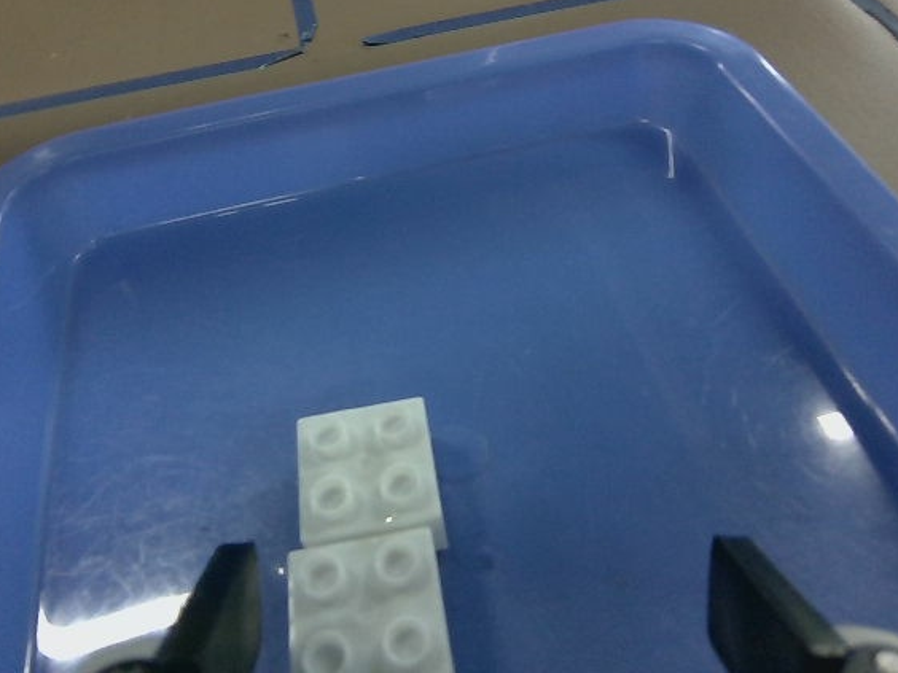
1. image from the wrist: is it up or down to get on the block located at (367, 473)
up
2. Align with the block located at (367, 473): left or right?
left
